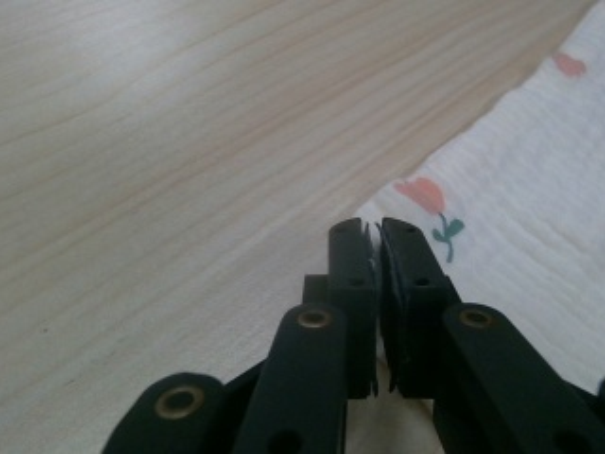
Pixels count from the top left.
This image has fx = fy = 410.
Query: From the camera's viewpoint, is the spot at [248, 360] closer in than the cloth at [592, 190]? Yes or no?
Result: Yes
